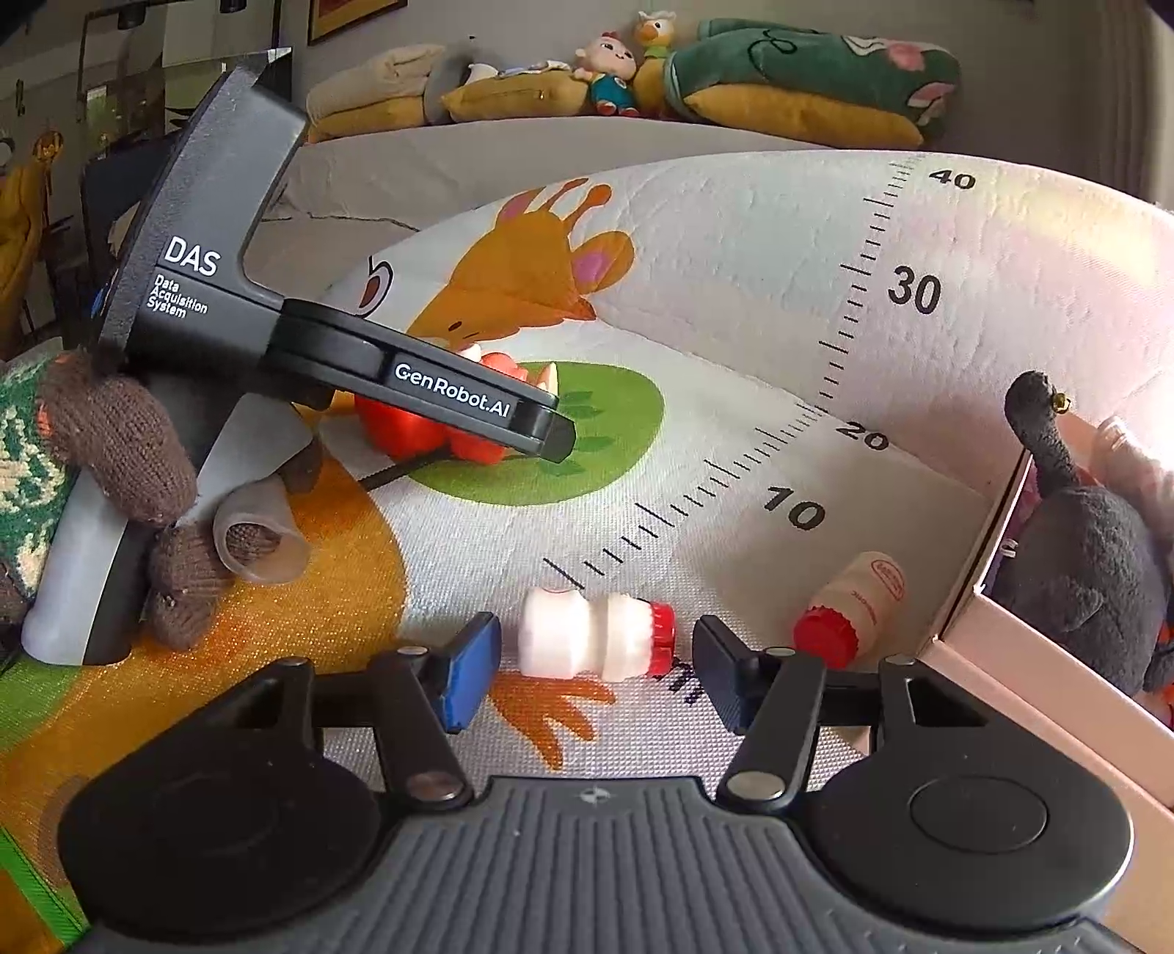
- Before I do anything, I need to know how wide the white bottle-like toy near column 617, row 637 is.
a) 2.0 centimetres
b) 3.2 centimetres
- a
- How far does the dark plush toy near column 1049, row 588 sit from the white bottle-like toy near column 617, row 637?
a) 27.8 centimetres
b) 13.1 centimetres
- b
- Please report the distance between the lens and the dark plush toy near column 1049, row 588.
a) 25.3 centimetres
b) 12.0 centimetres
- b
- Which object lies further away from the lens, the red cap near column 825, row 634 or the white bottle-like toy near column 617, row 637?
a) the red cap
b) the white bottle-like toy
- a
